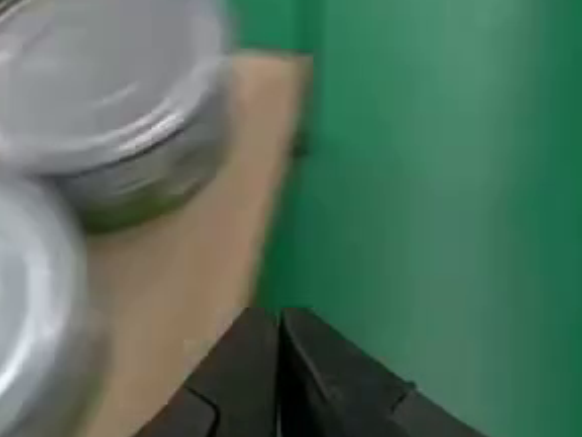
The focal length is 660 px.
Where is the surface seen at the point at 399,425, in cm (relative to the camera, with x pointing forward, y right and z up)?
(6.7, 1.1, -2.1)

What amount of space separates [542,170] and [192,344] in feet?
0.49

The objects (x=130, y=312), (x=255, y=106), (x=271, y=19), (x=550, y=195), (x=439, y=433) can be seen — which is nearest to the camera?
(x=439, y=433)

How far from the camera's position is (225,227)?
183 mm

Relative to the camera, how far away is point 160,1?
19.0 cm

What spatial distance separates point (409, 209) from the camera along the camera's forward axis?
0.24 m

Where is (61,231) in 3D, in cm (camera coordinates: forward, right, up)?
(14.8, -5.4, -0.3)

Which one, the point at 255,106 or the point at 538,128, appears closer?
the point at 255,106

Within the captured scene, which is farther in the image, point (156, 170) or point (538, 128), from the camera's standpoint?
point (538, 128)

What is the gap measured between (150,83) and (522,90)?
0.16m

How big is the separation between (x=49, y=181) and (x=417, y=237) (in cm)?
12.7

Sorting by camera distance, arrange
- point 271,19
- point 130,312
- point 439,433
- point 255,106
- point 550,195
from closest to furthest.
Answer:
point 439,433 < point 130,312 < point 255,106 < point 550,195 < point 271,19

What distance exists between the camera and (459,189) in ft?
0.79

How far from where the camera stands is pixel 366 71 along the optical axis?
273 millimetres

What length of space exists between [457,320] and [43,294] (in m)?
0.13

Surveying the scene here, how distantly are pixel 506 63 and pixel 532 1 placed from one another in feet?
0.13

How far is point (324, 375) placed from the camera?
0.08 metres

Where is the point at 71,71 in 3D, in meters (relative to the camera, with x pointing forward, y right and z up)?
(0.178, -0.062, 0.041)

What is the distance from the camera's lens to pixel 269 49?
0.925 ft

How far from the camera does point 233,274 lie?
17.6 cm

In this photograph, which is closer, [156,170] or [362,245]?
[156,170]

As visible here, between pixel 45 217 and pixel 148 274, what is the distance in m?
0.04

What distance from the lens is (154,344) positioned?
0.543 ft
